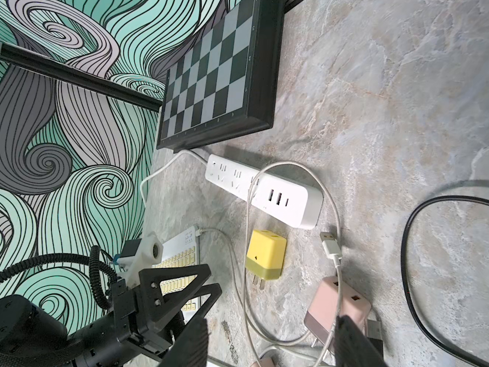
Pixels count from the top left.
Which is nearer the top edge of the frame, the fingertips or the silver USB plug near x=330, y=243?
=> the silver USB plug near x=330, y=243
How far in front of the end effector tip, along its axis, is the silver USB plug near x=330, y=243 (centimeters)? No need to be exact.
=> 11 centimeters
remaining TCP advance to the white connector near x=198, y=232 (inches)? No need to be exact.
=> 12 inches
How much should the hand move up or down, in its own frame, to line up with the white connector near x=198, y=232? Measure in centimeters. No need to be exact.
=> down by 18 centimeters
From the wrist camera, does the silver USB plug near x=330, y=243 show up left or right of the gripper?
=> right
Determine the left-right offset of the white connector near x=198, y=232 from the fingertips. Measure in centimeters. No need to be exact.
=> left by 12 centimeters
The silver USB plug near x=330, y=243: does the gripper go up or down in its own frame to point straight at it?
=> down
